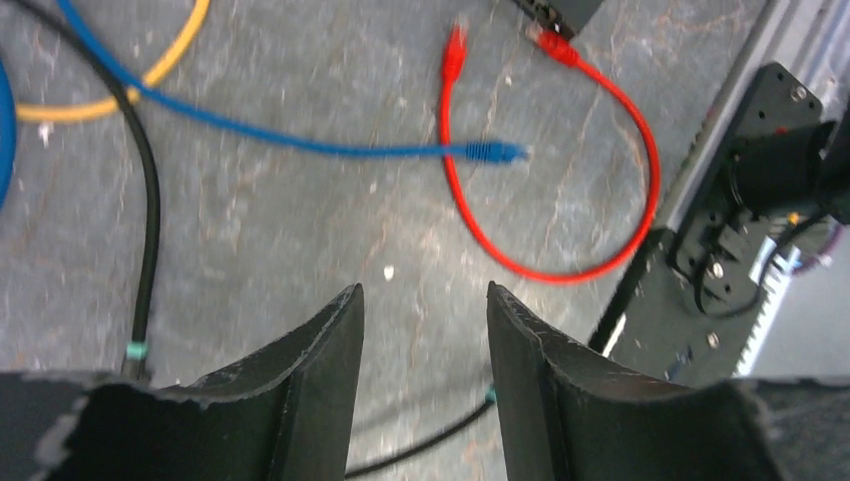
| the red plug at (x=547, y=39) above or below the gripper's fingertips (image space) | above |
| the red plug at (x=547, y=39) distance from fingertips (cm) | 24.0 |
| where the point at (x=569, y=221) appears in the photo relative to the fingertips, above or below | above |
